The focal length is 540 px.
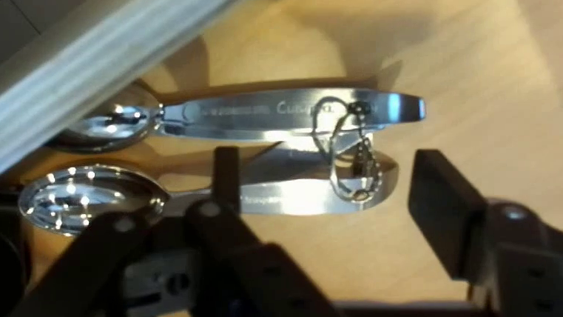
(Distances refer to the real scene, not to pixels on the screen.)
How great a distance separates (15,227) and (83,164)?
0.116 ft

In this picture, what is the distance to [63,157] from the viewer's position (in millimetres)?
187

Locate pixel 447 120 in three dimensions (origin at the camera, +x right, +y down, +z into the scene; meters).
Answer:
(0.062, -0.015, 0.211)

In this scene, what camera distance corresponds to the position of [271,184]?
198 mm

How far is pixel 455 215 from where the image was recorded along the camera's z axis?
144 mm

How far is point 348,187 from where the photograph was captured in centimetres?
20.3

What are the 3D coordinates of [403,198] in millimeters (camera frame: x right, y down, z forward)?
(48, 16, 225)

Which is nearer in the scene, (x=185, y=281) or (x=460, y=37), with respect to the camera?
(x=185, y=281)

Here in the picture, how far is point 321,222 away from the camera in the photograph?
225 millimetres

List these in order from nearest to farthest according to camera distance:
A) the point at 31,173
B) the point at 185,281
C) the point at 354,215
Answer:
the point at 185,281 < the point at 31,173 < the point at 354,215

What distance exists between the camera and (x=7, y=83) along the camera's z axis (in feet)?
0.343

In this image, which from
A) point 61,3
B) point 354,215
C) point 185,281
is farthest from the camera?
point 61,3

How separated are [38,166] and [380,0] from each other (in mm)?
133

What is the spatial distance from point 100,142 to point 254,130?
54 mm

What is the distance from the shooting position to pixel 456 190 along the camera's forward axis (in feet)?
0.474

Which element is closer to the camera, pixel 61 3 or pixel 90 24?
pixel 90 24

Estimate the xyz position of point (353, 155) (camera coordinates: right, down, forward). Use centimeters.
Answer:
(2.6, -0.1, 20.4)

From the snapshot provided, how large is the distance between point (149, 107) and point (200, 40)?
0.097 feet

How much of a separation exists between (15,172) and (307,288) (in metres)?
0.137

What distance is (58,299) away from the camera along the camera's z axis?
3.60 inches

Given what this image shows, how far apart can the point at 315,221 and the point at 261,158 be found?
0.039m

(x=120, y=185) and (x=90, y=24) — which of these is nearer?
(x=90, y=24)

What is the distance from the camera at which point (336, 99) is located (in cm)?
19.2
